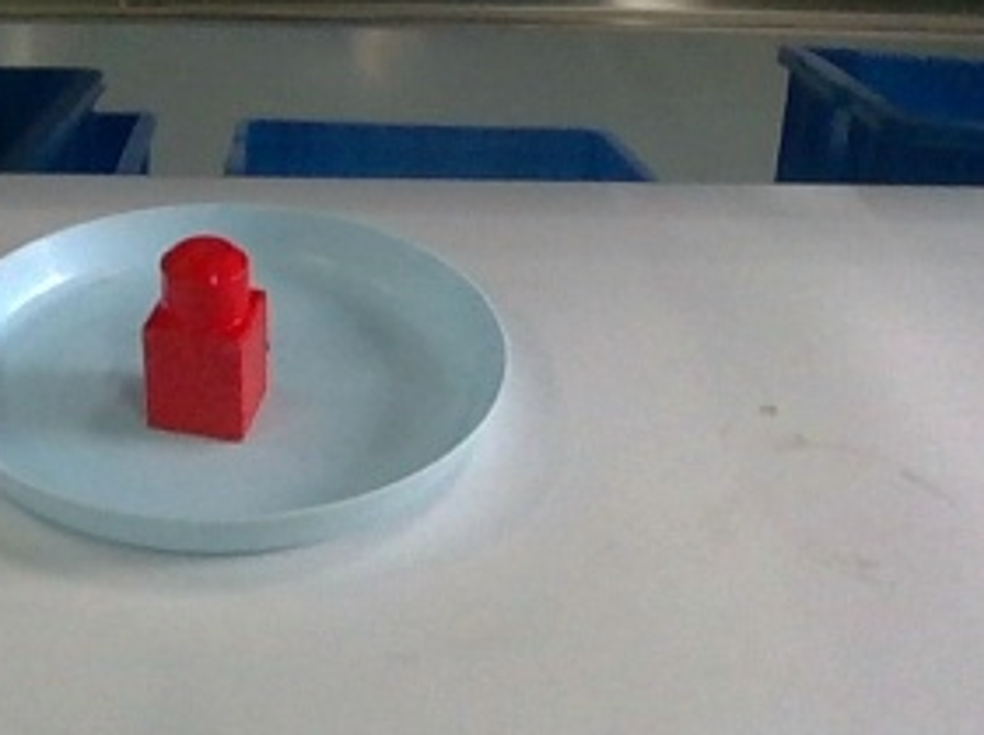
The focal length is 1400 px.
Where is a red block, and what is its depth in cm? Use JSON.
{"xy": [204, 337], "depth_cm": 41.5}
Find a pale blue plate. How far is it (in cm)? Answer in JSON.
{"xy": [383, 337], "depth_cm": 48.4}
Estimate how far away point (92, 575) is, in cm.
38.1
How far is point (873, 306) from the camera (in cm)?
52.1
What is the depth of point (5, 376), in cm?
45.3
